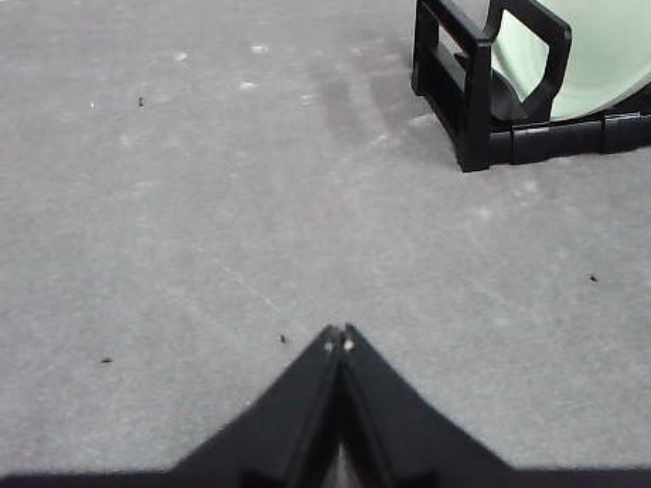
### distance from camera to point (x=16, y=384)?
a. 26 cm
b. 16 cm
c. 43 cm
a

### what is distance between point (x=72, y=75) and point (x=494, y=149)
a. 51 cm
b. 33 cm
b

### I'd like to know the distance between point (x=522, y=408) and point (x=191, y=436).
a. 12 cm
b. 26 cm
a

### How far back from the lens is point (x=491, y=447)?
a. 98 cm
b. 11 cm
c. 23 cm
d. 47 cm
c

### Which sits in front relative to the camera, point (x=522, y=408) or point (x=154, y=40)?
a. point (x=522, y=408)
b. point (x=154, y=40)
a

